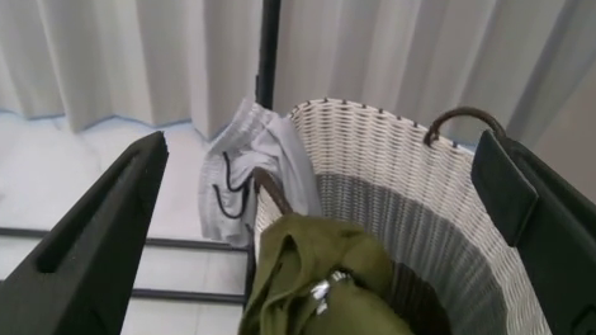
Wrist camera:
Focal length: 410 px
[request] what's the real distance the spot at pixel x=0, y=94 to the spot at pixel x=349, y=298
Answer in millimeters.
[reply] 1417
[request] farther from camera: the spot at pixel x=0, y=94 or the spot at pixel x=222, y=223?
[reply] spot at pixel x=0, y=94
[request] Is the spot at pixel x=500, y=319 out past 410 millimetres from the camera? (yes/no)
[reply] yes
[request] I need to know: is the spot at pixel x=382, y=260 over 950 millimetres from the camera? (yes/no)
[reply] no
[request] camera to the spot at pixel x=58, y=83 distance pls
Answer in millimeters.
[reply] 1209
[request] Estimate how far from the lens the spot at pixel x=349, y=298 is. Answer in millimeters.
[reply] 382
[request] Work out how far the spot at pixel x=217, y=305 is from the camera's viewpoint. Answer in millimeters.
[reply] 877
